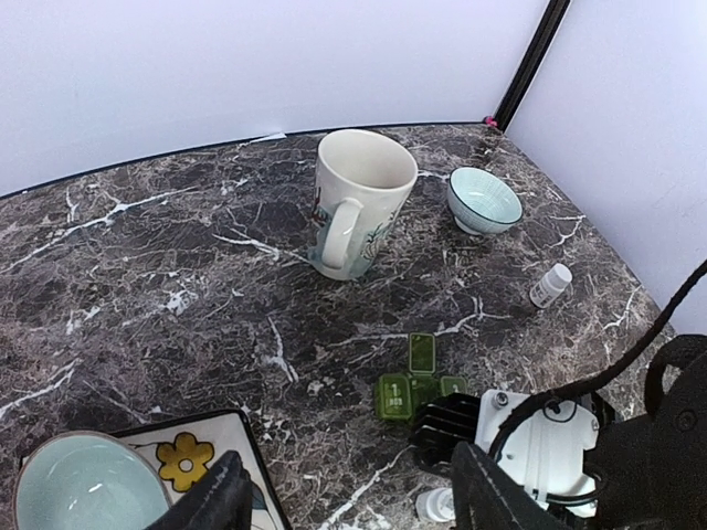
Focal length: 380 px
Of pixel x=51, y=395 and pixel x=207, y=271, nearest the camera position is pixel x=51, y=395.
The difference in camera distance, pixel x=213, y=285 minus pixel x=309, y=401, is 5 centimeters.
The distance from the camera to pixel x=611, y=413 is 18 centimeters.
